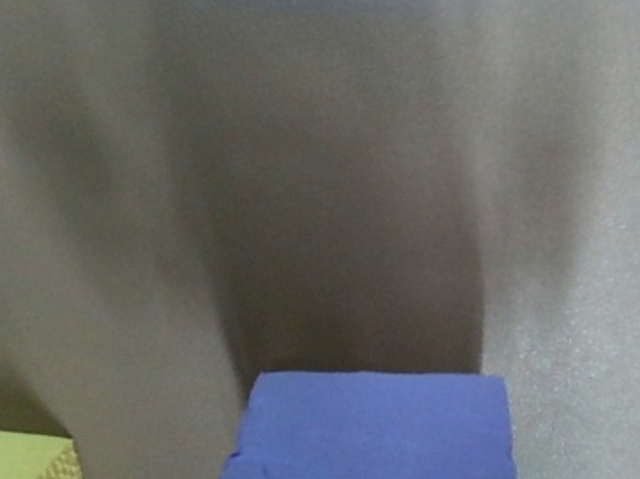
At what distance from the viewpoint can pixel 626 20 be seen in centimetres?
14.9

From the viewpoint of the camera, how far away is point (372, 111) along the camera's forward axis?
168 mm

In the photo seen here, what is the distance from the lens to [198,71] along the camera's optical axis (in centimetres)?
17.3

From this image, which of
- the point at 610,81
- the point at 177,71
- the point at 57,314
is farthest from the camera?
the point at 57,314

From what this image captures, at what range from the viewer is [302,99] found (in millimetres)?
170

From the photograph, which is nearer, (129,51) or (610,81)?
(610,81)

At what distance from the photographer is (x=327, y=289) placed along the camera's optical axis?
0.18 metres

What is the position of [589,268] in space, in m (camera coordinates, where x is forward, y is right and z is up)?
(0.168, 0.069, -0.007)

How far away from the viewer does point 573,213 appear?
16.5 centimetres

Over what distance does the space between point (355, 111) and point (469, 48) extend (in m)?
0.03

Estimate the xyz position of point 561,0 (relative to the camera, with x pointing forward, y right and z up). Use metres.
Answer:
(0.151, 0.054, 0.053)

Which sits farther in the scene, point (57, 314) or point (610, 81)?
point (57, 314)

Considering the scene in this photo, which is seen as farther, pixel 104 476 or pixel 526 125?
pixel 104 476

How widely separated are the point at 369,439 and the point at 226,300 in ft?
0.22

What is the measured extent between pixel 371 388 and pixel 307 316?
0.115 ft

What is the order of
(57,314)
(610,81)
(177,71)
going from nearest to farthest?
(610,81), (177,71), (57,314)

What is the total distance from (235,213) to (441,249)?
0.178 ft

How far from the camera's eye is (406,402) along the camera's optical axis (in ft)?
0.51

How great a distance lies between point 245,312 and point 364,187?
0.05m

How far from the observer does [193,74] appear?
0.571 feet

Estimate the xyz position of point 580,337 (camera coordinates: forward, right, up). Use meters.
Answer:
(0.174, 0.070, -0.026)

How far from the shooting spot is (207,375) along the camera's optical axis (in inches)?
7.93

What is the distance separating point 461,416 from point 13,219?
131mm
